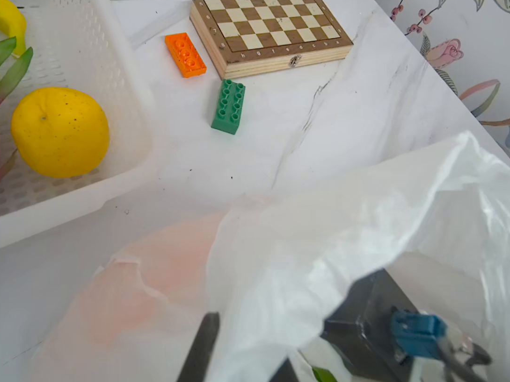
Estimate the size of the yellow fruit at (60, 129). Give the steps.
Real size ≈ 7.1 cm
Endpoints: (60, 88), (60, 177)
Size in pixels = 177 − 88 = 89 px
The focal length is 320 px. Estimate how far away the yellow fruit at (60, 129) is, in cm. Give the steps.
Depth = focal length × real size / size in pixels = 320 × 7.1 / 89 = 25.5 cm
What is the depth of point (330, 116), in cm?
46.5
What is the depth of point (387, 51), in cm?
59.4
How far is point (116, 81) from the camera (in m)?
0.283
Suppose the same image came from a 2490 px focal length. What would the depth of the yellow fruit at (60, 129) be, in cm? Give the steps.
Depth = focal length × real size / size in pixels = 2490 × 7.1 / 89 = 198.6 cm
